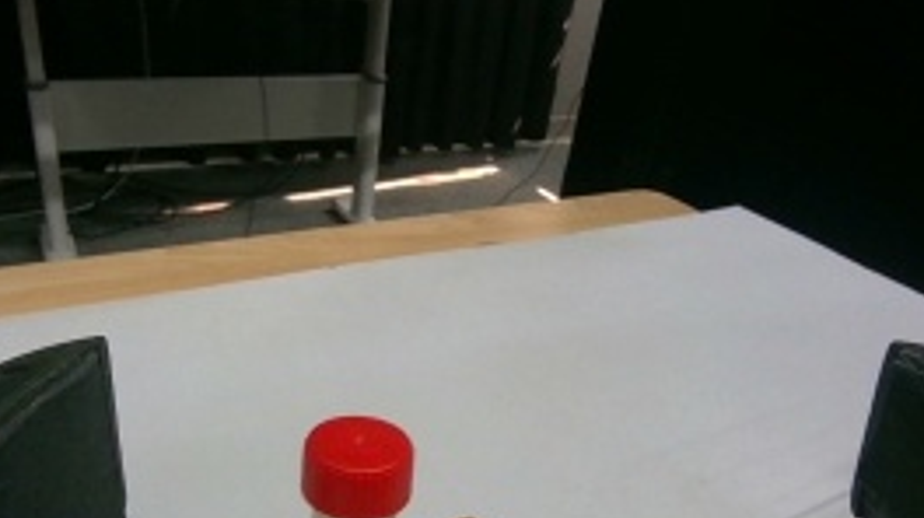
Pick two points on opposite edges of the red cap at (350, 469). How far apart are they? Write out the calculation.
Real span ≈ 1.9 cm
Edge pixels: (306, 469), (411, 469)
Span in the image = 411 - 306 = 105 px
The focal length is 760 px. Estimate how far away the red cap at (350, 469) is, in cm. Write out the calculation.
Depth = focal length · real span / span in the image = 760 · 1.9 / 105 = 13.8 cm
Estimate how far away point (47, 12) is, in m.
1.67
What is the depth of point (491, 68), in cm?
250.0
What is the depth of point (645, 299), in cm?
50.3
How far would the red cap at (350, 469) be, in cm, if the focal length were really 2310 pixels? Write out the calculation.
Depth = focal length · real span / span in the image = 2310 · 1.9 / 105 = 41.8 cm
